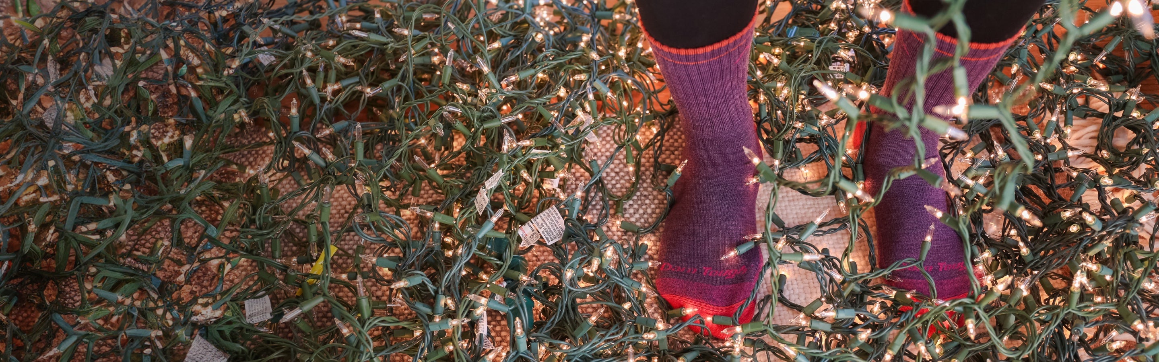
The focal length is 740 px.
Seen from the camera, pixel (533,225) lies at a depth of 0.713m.
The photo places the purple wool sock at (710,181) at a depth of 0.730m.
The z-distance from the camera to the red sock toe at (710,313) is 0.718m.
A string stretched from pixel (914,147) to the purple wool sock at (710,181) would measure 0.193m.
